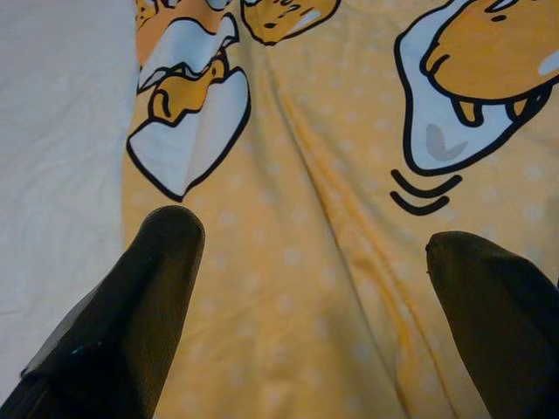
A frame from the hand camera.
- real distance the surface at (147, 49) to the surface at (168, 235): 40.3 cm
- camera range gap the surface at (124, 42) over the surface at (168, 235): 40.1 cm
- farther object (the surface at (31, 142) | the surface at (397, 217)): the surface at (31, 142)
- closer one (the surface at (344, 336), the surface at (147, 49)): the surface at (344, 336)
- range to the surface at (208, 203): 25.4 cm
- direct distance the surface at (208, 203)–the surface at (397, 217): 13.0 cm
- measured distance the surface at (31, 142) to the surface at (124, 42): 18.5 cm
